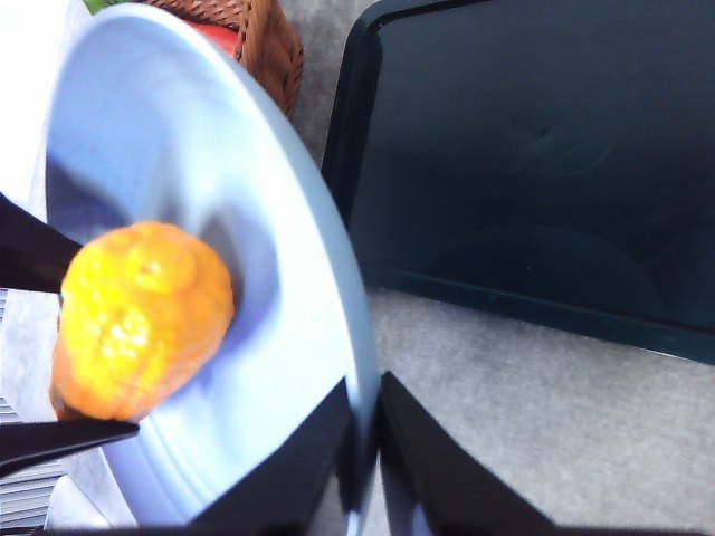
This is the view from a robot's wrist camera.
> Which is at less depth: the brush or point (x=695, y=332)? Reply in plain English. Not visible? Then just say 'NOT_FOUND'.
NOT_FOUND
> Do you see a brown wicker basket anywhere?
yes
> Along the viewing direction, how far away is point (x=590, y=67)? Reply in plain English.
Point (x=590, y=67) appears at a camera distance of 22.2 centimeters.
> Where in the image do you see a light-blue plate, and how far from the camera (in cm)? Not visible? Then just say 'NOT_FOUND'.
(x=169, y=135), 16.1 centimeters
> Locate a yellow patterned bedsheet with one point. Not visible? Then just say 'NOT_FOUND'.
NOT_FOUND
> Say the depth of the flat black rectangular tray near (x=536, y=158). Reply in plain English. Not visible? Then just say 'NOT_FOUND'.
Judging by eye, the flat black rectangular tray near (x=536, y=158) is 23.3 centimeters from the camera.
